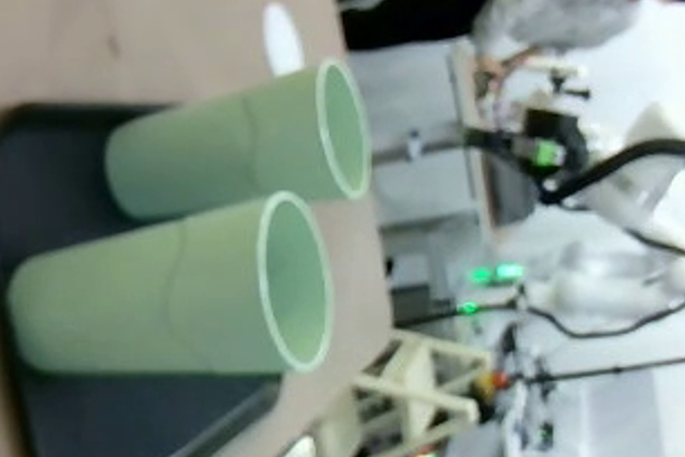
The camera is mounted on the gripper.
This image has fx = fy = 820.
Distance from the black tray at (115, 440) to the cup at (220, 292)?
about 0.189 m

Next: overall length of the cup at (220, 292).
about 0.172 m

In this image, is the cup at (220, 292) narrower than 0.2 m? (yes/no)
yes

Estimate the distance from the camera to the cup at (220, 292).
about 0.364 m

Need depth of the black tray from the camera.
about 0.505 m

